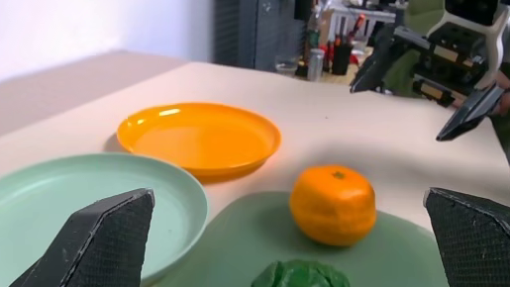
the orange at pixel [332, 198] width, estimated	67 mm.
